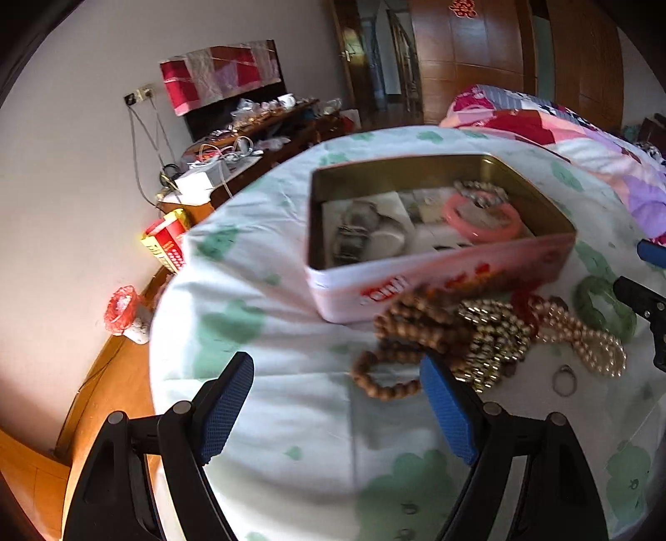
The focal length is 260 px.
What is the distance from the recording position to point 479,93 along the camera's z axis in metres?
0.869

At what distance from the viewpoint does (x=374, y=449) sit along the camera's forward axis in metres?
0.100

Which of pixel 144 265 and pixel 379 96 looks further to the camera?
pixel 379 96

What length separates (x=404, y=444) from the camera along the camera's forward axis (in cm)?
10.0

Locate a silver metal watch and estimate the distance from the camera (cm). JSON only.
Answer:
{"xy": [354, 237], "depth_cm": 21.0}

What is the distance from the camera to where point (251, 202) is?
0.285 metres

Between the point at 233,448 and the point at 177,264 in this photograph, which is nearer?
the point at 233,448

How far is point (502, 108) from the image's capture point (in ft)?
2.598

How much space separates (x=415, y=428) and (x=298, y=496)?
2.53 inches

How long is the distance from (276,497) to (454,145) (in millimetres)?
460

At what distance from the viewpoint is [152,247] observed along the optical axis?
1.003 metres

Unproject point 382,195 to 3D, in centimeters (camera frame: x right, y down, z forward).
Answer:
(4.9, -9.6, 25.7)

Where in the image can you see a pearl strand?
(590, 345)

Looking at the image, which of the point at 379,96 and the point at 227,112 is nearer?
the point at 227,112

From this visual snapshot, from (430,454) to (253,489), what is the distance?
8.5 centimetres

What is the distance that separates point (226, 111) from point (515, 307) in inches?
63.58

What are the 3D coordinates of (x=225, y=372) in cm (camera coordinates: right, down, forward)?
(-4.4, 3.4, 9.1)

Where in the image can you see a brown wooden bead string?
[399, 333]

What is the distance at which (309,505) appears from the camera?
82mm

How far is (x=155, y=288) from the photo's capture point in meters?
1.149

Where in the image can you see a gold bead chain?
(491,337)
